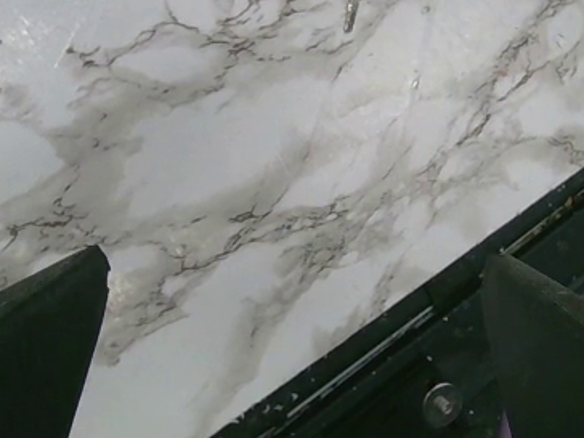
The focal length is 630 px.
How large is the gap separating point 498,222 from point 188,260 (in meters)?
0.205

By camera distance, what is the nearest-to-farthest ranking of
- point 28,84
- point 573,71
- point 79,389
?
point 79,389, point 28,84, point 573,71

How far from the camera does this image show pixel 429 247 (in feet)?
1.302

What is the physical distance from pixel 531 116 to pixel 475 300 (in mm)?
128

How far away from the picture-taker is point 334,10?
1.142 ft

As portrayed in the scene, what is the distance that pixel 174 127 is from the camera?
1.086 feet

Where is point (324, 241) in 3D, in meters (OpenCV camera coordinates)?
(0.020, 0.013, 0.372)

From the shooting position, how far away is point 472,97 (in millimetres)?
388

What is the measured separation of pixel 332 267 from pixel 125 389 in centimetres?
13.4

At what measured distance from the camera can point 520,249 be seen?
42.7 cm

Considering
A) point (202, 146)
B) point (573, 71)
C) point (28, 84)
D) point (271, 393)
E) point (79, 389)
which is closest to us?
point (79, 389)

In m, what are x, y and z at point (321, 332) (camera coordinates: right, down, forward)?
(0.018, 0.068, 0.382)

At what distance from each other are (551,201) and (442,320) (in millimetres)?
112

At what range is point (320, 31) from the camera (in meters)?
0.347

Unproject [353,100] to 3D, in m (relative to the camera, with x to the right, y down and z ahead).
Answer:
(0.036, -0.069, 0.361)

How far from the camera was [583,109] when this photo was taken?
1.374 ft

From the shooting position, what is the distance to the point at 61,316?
0.128 m

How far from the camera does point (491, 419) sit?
43.5 centimetres

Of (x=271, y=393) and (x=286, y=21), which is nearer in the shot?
(x=286, y=21)

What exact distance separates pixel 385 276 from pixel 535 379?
0.275m

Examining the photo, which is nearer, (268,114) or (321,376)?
(268,114)

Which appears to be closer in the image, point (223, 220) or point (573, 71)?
point (223, 220)

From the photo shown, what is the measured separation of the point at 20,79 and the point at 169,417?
0.197 meters
